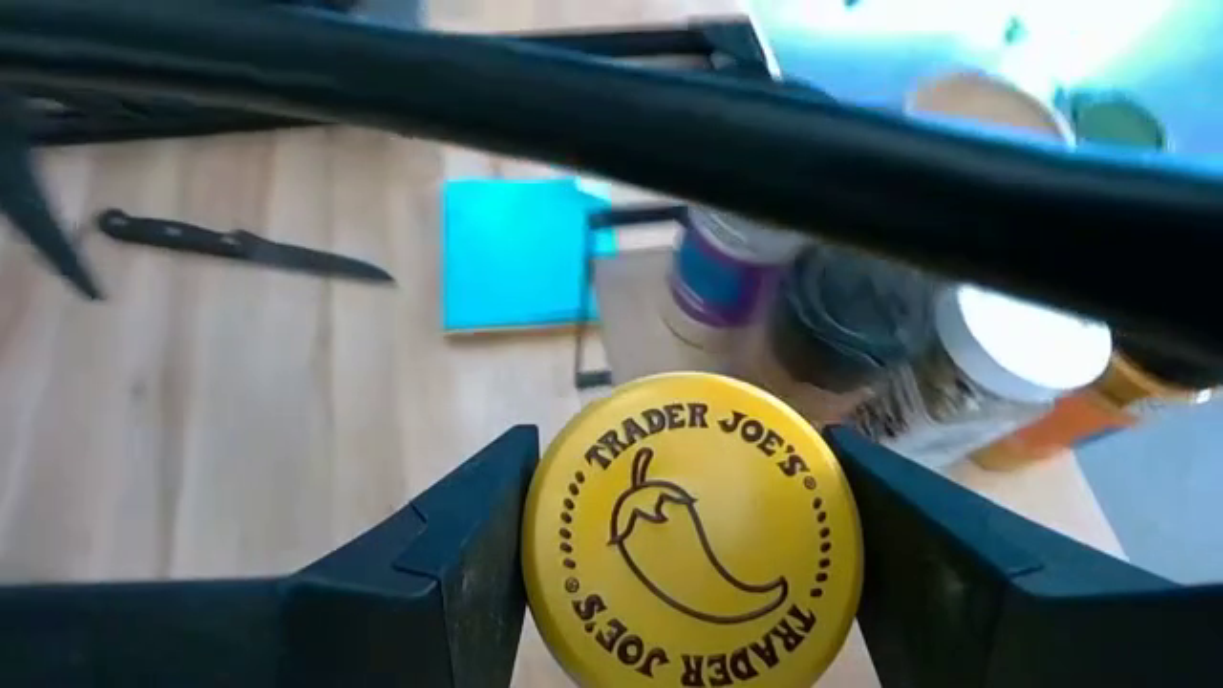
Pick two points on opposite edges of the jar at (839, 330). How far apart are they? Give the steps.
Physical size ≈ 3.8 cm
Edge pixels: (777, 292), (894, 364)
Size in pixels = √((894 - 777)² + (364 - 292)²) = 137 px
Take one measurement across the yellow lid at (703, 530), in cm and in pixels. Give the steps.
Physical size ≈ 4.5 cm
Edge pixels: (524, 530), (858, 530)
Size in pixels = 858 - 524 = 334 px
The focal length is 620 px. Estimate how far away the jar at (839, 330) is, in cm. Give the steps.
Depth = focal length × physical size / size in pixels = 620 × 3.8 / 137 = 17.2 cm
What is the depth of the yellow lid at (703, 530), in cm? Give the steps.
Depth = focal length × physical size / size in pixels = 620 × 4.5 / 334 = 8.4 cm
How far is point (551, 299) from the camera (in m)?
0.434
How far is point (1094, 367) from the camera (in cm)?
16.5
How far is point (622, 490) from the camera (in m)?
0.086
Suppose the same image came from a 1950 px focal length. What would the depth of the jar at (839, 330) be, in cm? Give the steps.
Depth = focal length × physical size / size in pixels = 1950 × 3.8 / 137 = 54.1 cm
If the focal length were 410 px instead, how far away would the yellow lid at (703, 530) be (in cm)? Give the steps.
Depth = focal length × physical size / size in pixels = 410 × 4.5 / 334 = 5.5 cm
